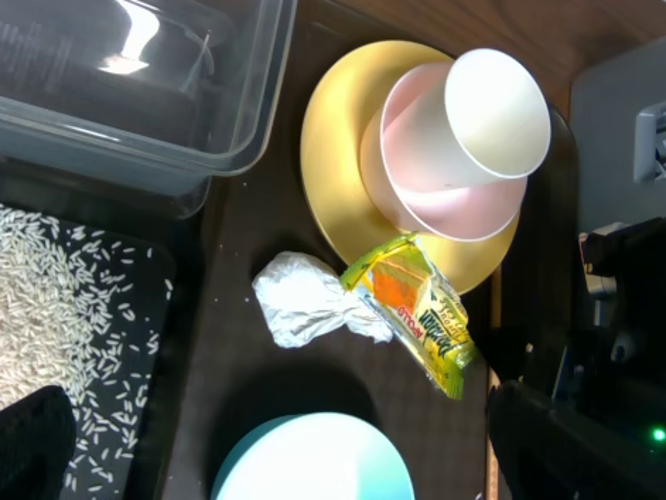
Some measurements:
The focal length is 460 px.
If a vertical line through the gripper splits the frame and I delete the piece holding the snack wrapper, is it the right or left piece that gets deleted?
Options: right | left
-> right
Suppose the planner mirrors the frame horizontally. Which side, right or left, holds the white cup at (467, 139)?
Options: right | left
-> left
